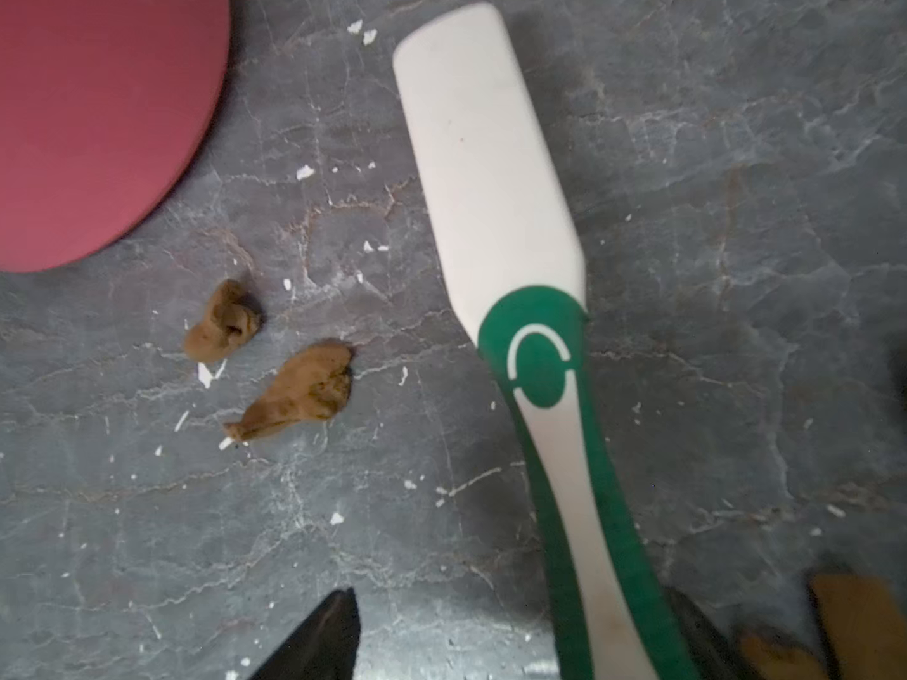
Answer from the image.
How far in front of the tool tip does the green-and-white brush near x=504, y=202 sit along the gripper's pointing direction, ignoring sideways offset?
2.3 inches in the pointing direction.
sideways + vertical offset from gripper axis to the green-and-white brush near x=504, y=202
Move the gripper 0.1 inches to the left and 2.9 inches up.
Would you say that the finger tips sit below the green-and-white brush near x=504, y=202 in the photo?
Yes.
